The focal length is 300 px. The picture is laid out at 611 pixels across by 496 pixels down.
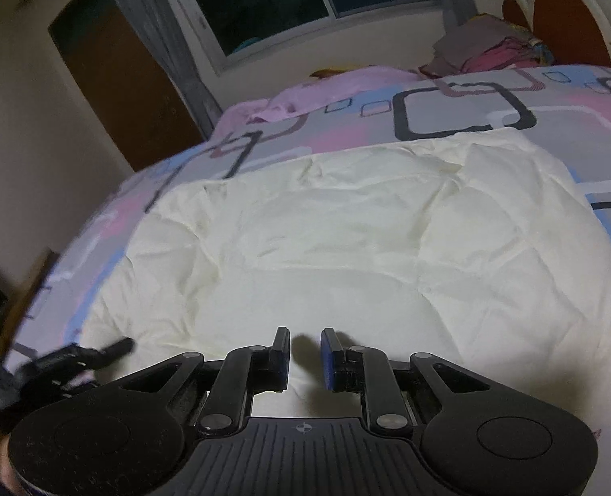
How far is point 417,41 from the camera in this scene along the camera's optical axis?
4.776 ft

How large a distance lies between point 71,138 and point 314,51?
189.8 centimetres

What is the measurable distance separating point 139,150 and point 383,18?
2.021 m

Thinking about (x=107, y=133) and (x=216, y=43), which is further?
(x=107, y=133)

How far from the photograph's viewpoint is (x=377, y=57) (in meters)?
1.576

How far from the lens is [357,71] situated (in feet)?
2.831

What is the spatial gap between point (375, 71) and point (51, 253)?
6.696ft

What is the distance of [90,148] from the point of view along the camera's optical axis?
186.8 centimetres

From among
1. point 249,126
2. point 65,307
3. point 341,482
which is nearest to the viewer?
point 341,482

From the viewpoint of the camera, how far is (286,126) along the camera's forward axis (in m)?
0.596

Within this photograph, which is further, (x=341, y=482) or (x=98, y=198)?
(x=98, y=198)

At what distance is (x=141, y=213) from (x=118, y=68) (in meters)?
1.834

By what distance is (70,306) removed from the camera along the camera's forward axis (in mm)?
447

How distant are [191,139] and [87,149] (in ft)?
3.028

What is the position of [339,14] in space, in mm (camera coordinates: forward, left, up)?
(1435, -204, 1456)

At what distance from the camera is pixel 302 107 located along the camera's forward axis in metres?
0.736

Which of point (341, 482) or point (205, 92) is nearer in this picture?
point (341, 482)

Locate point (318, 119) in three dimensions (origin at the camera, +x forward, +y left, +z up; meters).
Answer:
(0.562, -0.025, 0.257)

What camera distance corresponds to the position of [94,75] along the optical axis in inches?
62.11

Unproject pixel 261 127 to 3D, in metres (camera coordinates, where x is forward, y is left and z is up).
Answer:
(0.672, 0.105, 0.289)

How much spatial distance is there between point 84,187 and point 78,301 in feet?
6.449

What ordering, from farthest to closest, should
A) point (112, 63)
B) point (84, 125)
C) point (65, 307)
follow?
point (84, 125) > point (112, 63) > point (65, 307)

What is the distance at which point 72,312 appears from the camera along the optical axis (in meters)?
0.427
